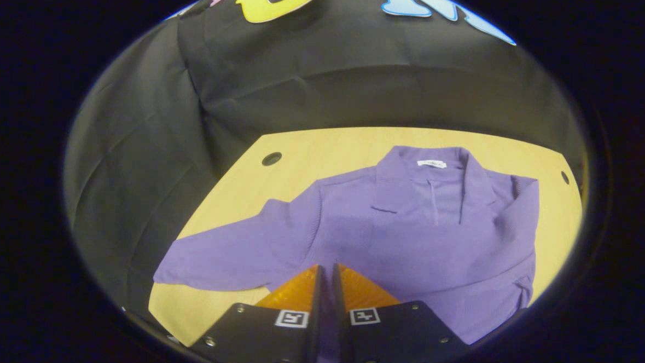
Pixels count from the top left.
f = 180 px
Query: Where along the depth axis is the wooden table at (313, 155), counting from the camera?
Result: 36.0 centimetres
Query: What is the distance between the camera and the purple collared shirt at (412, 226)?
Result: 18.1 centimetres
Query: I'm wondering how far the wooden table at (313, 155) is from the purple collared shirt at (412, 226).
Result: 24.9 centimetres
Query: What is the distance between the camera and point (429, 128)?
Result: 36.6 centimetres
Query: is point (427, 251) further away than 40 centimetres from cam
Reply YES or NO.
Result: NO
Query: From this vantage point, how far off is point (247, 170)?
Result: 38.5 centimetres
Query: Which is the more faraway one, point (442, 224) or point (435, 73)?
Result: point (435, 73)
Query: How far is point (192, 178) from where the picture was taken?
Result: 57.8 centimetres
